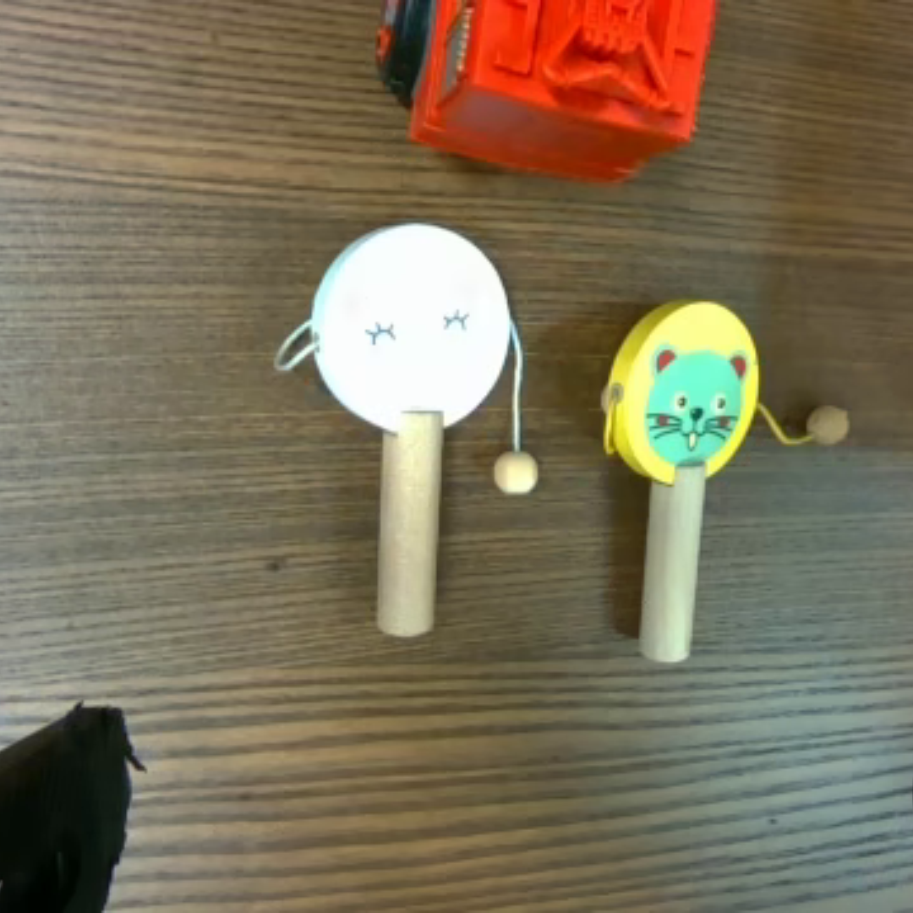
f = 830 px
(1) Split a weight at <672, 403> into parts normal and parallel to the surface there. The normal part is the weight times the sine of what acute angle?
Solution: 74°.
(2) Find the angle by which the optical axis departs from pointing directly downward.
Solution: 16°.
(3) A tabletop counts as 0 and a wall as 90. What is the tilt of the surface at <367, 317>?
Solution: 7°.
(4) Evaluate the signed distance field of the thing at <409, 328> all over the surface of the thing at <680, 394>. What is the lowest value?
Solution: 19 millimeters.
